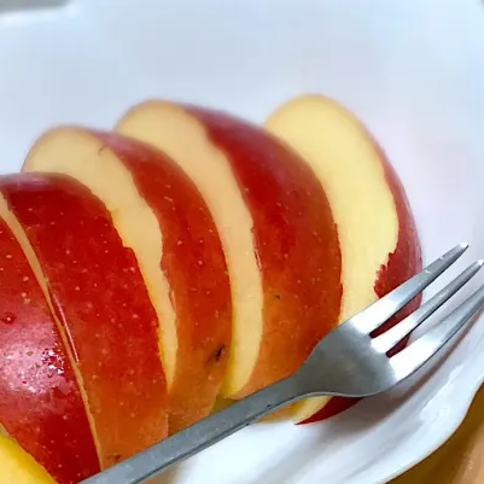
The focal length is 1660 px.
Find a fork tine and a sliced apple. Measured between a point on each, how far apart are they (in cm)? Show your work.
Fork tine: pixel (404, 292), depth: about 31.8 cm
Sliced apple: pixel (351, 208), depth: about 34.3 cm
Difference in the image plane: about 2.3 cm
Depth difference = 34.3 - 31.8 = 2.5 cm
Straight-line distance = sqrt(difference in the image plane^2 + depth difference^2) = sqrt(2.3^2 + 2.5^2) = 3.4 cm
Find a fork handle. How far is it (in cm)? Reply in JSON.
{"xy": [170, 450], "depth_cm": 29.8}
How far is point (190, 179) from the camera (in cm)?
33.6
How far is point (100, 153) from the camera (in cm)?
33.6
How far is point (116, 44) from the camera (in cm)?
37.4
